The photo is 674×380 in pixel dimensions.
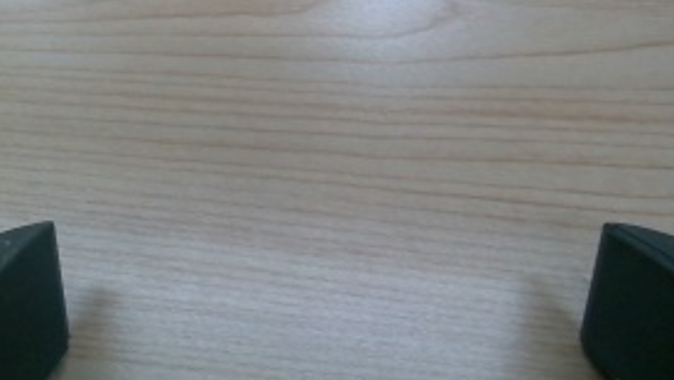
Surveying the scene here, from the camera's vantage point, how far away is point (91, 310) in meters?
0.093

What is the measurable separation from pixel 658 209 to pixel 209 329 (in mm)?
92

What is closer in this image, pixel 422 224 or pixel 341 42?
pixel 422 224

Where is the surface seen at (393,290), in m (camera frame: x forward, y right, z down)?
(0.101, 0.010, 0.019)

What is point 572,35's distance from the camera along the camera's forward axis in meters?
0.136

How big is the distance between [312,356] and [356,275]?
17 mm

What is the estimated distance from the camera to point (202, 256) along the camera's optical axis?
100 mm

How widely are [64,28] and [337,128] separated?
0.072 m

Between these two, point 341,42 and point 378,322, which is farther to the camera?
point 341,42

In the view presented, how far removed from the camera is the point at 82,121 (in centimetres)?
11.3

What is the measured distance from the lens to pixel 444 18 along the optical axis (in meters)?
0.136

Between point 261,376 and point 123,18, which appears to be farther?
point 123,18

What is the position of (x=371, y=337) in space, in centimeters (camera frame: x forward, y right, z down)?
(9.6, 0.6, 2.6)

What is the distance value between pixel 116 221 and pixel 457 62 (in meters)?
0.084

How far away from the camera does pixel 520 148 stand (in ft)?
0.389

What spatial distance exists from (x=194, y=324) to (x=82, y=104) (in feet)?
0.190

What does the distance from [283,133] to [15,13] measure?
7.6cm

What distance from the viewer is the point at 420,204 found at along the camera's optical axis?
0.360 ft

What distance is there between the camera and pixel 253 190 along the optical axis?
0.355 ft

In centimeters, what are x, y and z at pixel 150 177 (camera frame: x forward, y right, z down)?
(10.7, -3.9, -0.3)

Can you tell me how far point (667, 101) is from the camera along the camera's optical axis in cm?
12.8
